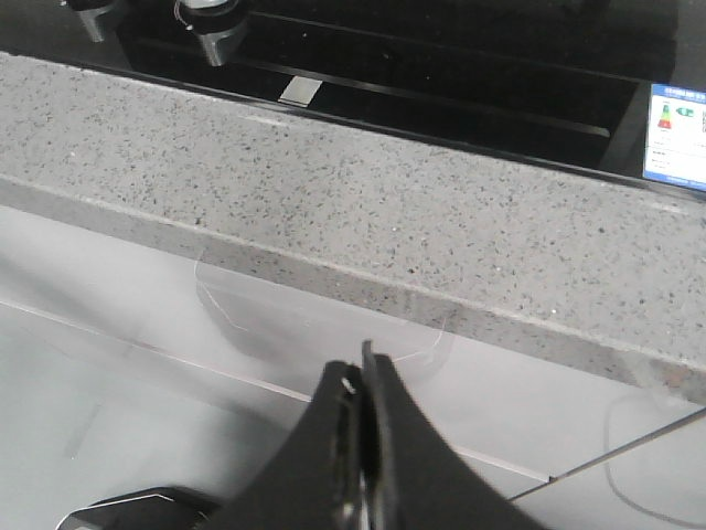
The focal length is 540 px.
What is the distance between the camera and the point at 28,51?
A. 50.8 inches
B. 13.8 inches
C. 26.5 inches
B
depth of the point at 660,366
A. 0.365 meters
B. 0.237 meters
B
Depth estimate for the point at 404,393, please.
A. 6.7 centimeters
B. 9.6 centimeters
B
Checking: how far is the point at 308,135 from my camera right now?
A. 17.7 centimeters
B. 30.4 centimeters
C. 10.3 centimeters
B
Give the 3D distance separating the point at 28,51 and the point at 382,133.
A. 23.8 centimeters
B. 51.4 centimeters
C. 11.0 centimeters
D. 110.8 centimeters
A
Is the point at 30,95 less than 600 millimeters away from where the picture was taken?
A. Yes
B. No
A
